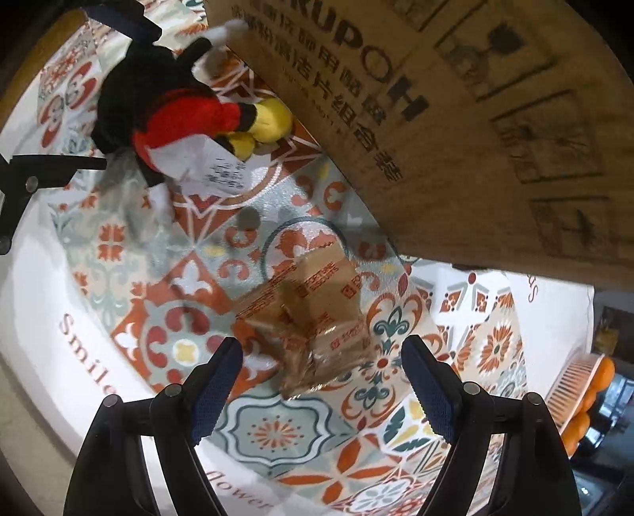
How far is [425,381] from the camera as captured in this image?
0.272ft

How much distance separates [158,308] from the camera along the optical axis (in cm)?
13.1

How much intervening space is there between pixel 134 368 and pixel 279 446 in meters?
0.13

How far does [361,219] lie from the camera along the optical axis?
14.9cm

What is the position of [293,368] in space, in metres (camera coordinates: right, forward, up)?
(-0.014, 0.121, -0.050)

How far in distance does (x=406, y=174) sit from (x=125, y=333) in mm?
193

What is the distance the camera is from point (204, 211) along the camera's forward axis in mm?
130

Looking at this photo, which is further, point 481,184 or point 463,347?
point 463,347

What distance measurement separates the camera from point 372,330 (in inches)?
6.28

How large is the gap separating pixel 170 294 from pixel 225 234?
0.05 m

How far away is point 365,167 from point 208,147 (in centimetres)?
7.0

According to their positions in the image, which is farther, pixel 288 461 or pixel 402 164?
pixel 288 461

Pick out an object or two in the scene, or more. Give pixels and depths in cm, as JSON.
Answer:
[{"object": "crinkly snack packet", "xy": [313, 322], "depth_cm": 11.4}]

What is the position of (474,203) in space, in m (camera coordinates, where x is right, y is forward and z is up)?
(0.047, 0.061, 0.021)

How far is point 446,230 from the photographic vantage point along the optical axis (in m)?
0.09

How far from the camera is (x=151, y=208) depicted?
123 mm

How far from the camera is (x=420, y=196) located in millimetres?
86

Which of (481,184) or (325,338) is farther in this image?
(325,338)
